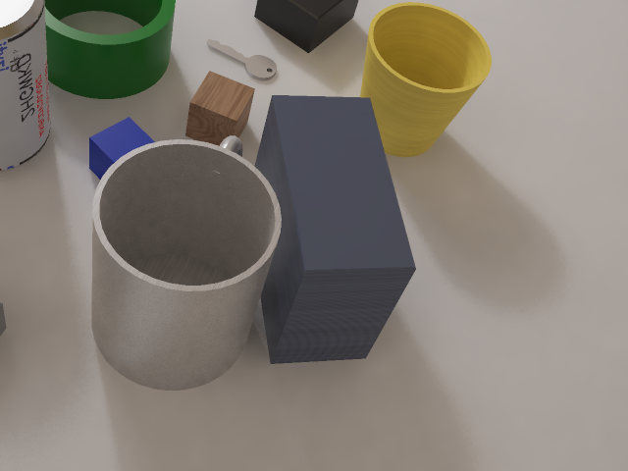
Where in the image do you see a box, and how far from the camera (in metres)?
[330,230], 0.421 metres

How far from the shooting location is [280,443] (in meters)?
0.457

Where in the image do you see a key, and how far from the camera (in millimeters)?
[251,64], 610 millimeters

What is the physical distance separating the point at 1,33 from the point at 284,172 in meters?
0.157

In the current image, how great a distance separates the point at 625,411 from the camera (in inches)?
20.21

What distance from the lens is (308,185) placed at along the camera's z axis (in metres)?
0.435

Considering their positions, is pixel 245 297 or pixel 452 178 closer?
pixel 245 297

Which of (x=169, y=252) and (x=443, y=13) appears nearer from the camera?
(x=169, y=252)

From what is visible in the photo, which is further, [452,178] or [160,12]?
[452,178]

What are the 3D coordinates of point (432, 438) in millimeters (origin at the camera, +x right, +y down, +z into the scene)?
(65, 111, 477)

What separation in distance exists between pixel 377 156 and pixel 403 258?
0.210 feet

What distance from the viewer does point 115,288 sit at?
1.308 feet

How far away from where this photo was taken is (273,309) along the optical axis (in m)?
0.472

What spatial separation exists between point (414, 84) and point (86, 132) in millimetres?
207

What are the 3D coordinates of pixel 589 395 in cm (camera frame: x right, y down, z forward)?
(16.3, 9.5, 51.4)

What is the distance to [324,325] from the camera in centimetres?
45.3

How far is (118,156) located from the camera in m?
0.506

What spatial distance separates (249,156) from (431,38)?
5.81 inches

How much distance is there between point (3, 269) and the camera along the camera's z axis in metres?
0.481
